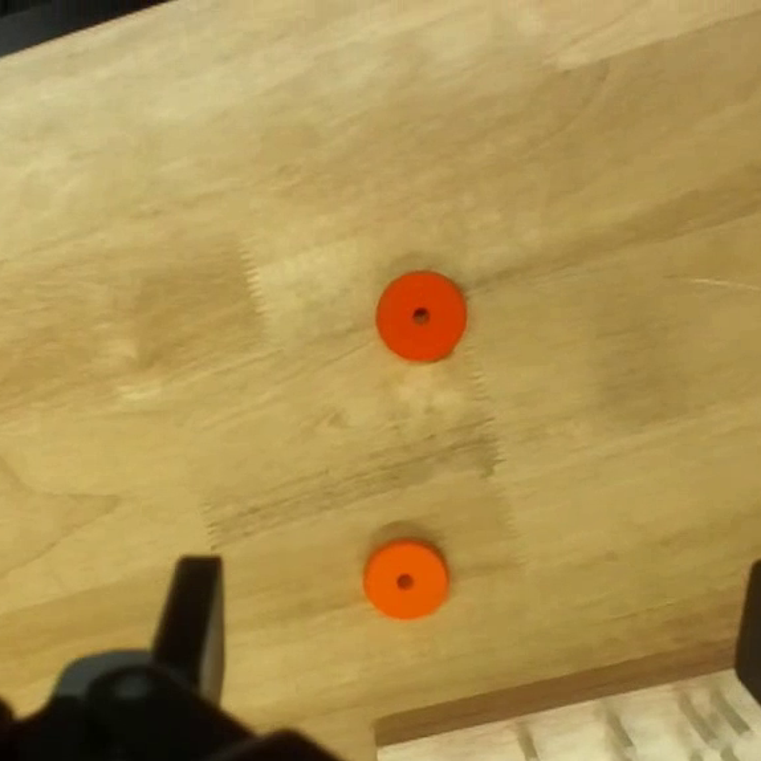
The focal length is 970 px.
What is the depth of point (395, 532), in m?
0.430
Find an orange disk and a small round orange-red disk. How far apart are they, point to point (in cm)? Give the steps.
Orange disk: at (405, 568), depth ≈ 41.8 cm
Small round orange-red disk: at (422, 306), depth ≈ 39.9 cm
Gap across the image ≈ 10.9 cm
Depth gap = 41.8 - 39.9 = 1.9 cm
Distance = √(gap across the image² + depth gap²) = √(10.9² + 1.9²) = 11.1 cm
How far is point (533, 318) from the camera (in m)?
0.408
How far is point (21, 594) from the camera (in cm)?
44.5
